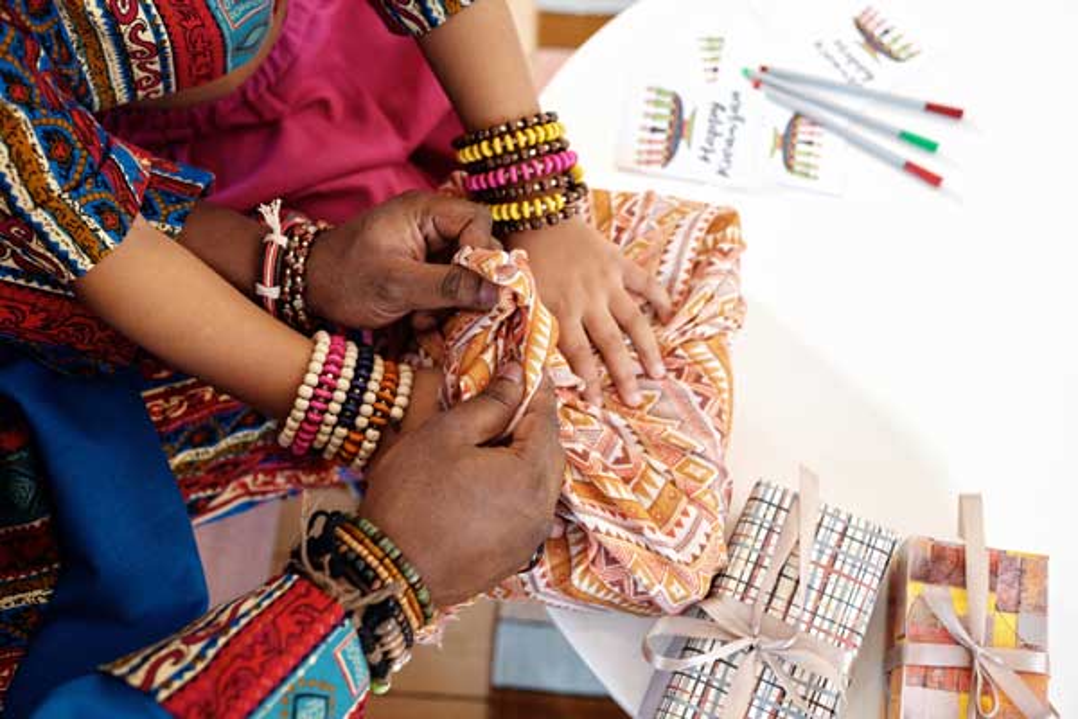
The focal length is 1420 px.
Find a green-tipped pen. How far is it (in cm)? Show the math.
Position in the image: (845, 112)
Opposite edges: (742, 71), (938, 148)
Apparent size = √((938 - 742)² + (148 - 71)²) = 211 px
Real size ≈ 14.6 cm
Depth = focal length × real size / apparent size = 1420 × 14.6 / 211 = 98.3 cm
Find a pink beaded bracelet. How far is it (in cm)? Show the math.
Position in the image: (320, 394)
Opposite edges: (299, 455), (342, 337)
Apparent size = √((342 - 299)² + (455 - 337)²) = 126 px
Real size ≈ 7.0 cm
Depth = focal length × real size / apparent size = 1420 × 7.0 / 126 = 78.9 cm
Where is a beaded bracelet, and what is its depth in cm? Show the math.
Position in the image: (371, 581)
Opposite edges: (322, 513), (408, 658)
Apparent size = √((408 - 322)² + (658 - 513)²) = 169 px
Real size ≈ 8.7 cm
Depth = focal length × real size / apparent size = 1420 × 8.7 / 169 = 73.1 cm
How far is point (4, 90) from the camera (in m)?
0.681
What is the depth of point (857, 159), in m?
0.986
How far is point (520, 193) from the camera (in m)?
0.884
